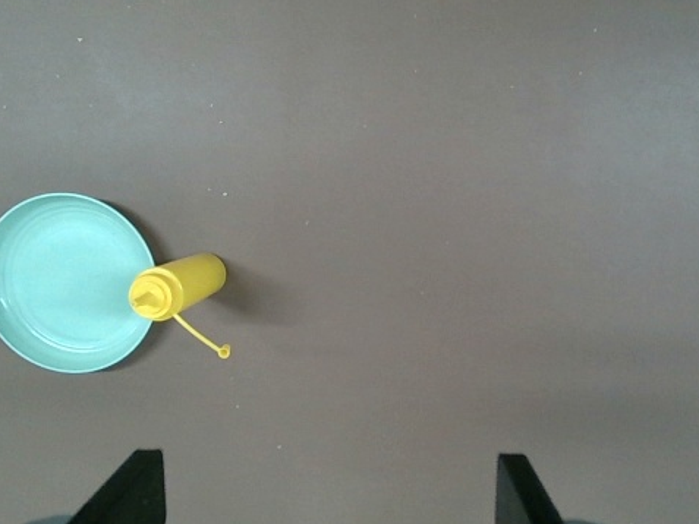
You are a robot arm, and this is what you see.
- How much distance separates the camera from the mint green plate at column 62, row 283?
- 644 mm
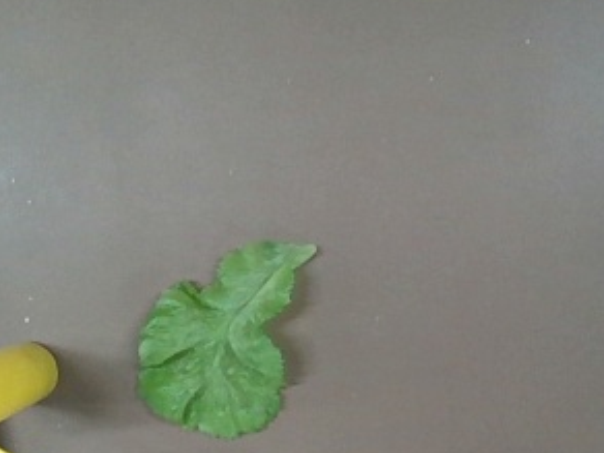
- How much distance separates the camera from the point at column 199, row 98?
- 608 mm
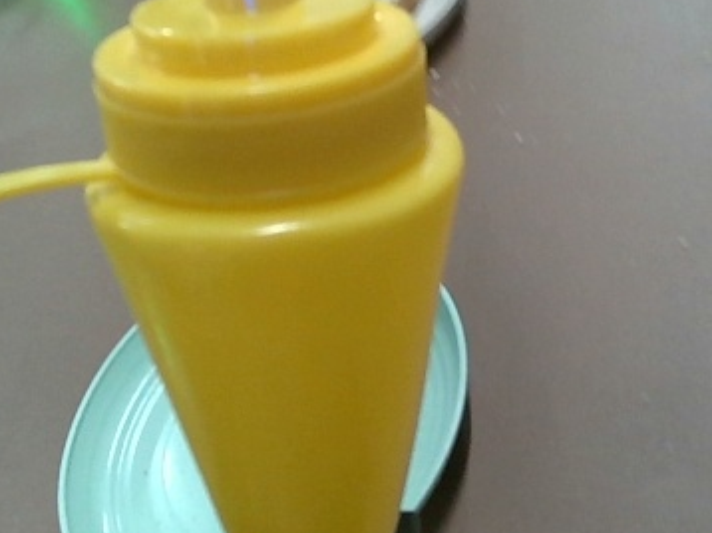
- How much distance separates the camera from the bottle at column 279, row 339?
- 83 mm
